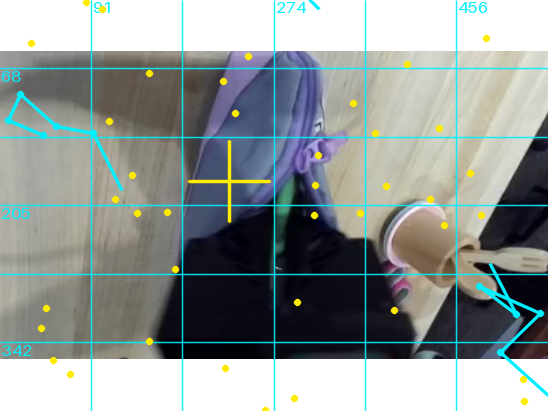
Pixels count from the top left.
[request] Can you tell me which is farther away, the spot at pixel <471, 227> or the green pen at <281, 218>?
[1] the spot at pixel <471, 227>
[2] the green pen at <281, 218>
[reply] [1]
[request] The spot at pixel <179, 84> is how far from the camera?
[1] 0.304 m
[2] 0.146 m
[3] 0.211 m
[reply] [3]
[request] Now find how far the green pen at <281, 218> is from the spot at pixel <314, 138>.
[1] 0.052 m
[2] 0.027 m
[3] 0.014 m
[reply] [1]
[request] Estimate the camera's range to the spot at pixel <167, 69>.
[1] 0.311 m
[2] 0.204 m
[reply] [2]
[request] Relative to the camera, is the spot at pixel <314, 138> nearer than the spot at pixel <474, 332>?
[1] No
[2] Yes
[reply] [2]
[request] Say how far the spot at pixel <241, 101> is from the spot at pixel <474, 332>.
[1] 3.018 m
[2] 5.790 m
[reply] [1]
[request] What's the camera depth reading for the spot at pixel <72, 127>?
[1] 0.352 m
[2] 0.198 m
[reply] [2]
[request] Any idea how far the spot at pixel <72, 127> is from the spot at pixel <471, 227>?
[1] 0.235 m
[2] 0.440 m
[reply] [2]
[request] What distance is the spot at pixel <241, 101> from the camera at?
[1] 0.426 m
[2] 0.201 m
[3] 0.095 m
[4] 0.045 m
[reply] [2]
